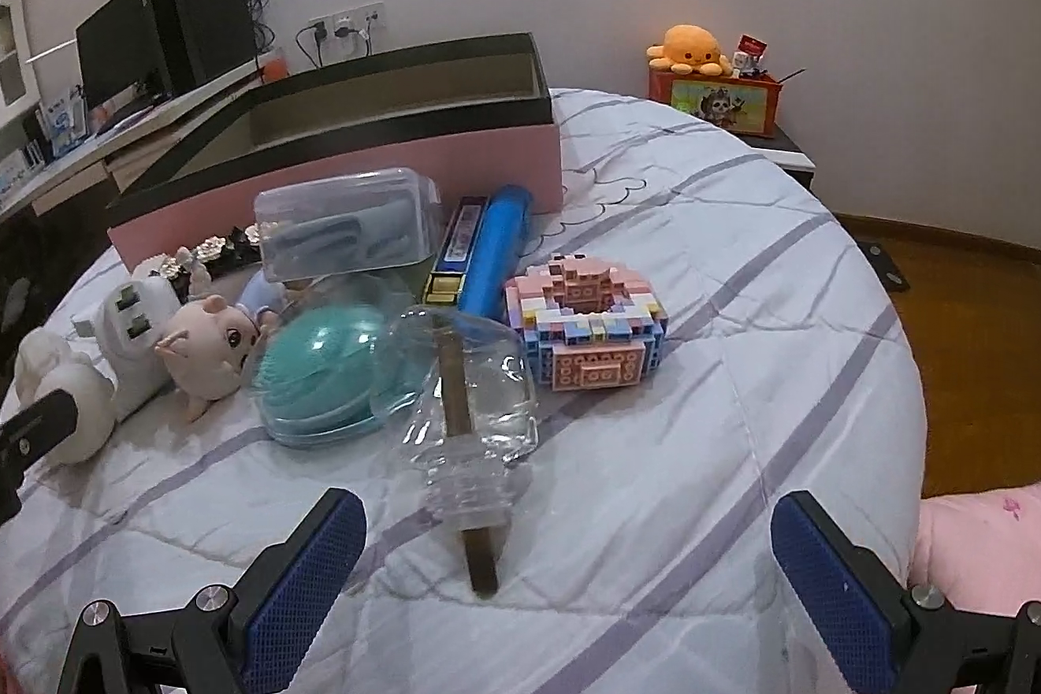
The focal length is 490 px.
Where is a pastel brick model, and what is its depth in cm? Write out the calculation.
Location: (589, 321)
Edges: (510, 325), (667, 317)
Size in the image = √((667 − 510)² + (325 − 317)²) = 157 px
Actual size ≈ 4.9 cm
Depth = focal length × actual size ÷ size in the image = 490 × 4.9 ÷ 157 = 15.3 cm
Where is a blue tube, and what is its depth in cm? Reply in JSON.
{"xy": [502, 235], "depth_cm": 18.7}
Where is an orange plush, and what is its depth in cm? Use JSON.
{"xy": [690, 47], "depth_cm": 95.7}
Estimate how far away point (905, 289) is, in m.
1.29
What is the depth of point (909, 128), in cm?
119.7
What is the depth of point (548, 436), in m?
0.14
